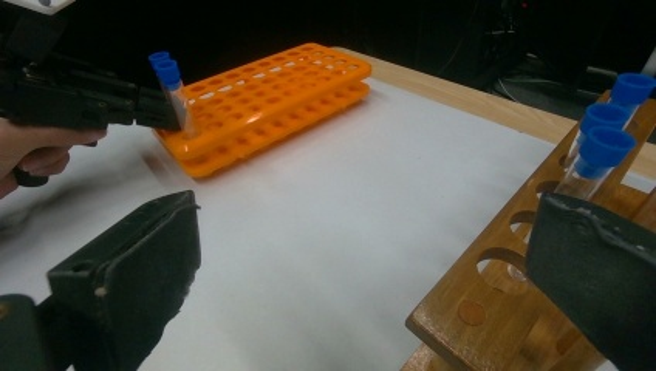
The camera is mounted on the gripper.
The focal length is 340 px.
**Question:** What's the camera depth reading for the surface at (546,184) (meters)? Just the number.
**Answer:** 0.175

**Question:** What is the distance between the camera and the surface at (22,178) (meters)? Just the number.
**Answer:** 0.280

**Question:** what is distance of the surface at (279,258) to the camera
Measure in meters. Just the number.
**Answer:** 0.255

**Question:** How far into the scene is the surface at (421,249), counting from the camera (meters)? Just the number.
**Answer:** 0.251

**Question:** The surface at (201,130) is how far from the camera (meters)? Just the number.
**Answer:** 0.312

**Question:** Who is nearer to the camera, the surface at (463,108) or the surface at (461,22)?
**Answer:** surface at (463,108)

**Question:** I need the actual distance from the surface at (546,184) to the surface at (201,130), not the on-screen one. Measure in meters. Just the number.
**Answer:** 0.274

